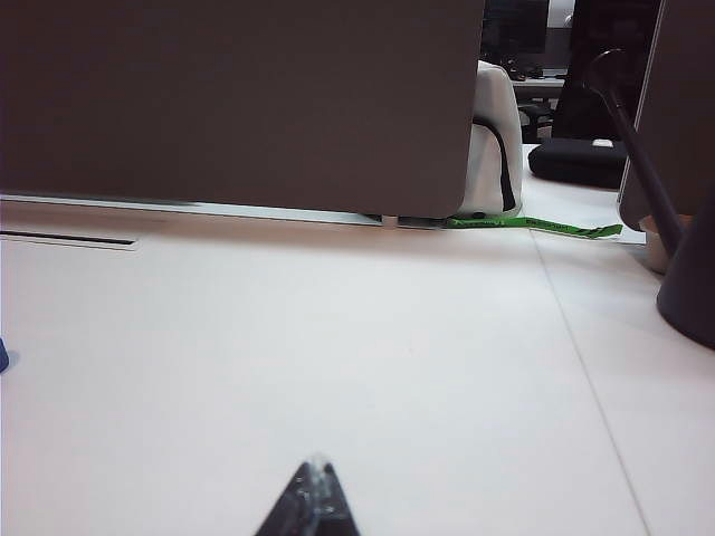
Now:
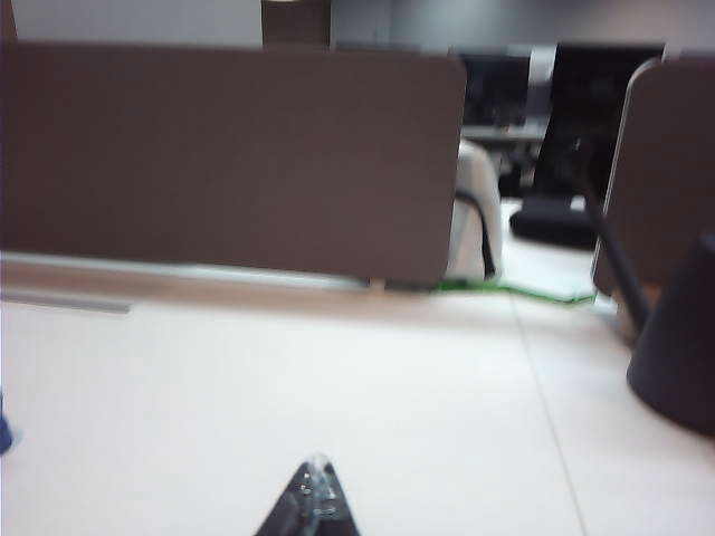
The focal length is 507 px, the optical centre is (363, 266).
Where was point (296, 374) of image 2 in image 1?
[305, 302]
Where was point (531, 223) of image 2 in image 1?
[552, 159]
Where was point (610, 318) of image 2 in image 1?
[637, 248]
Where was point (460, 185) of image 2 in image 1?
[478, 109]
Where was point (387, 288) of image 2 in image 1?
[400, 222]
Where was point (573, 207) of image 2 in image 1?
[597, 144]
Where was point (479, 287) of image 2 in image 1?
[498, 220]
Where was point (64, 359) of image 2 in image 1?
[65, 288]
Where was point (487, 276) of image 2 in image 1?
[506, 209]
